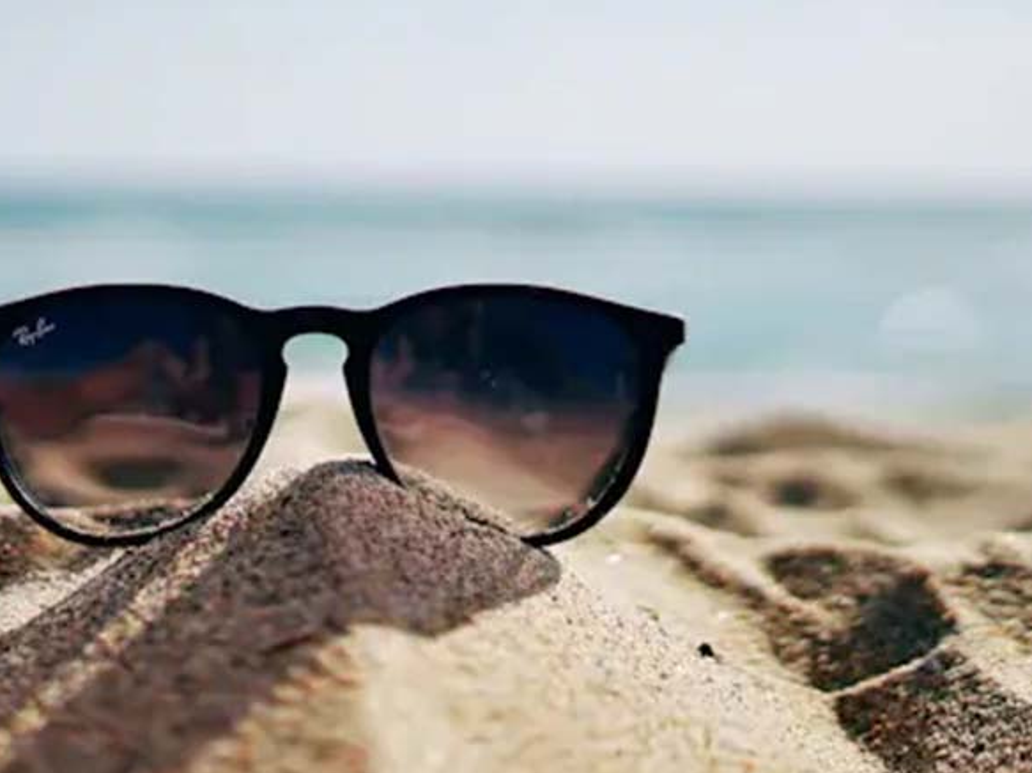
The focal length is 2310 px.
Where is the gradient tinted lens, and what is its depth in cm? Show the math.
Pixel: (508, 402)
Opposite edges: (370, 367), (632, 434)
Apparent size = √((632 - 370)² + (434 - 367)²) = 270 px
Real size ≈ 5.3 cm
Distance from the camera = focal length · real size / apparent size = 2310 · 5.3 / 270 = 45.3 cm
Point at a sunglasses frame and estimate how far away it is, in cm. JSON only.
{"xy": [277, 374], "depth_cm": 44.5}
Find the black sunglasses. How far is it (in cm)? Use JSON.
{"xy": [218, 391], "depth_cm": 45.1}
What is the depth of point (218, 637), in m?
0.368
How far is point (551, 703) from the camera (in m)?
0.369
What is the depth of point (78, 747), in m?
0.353
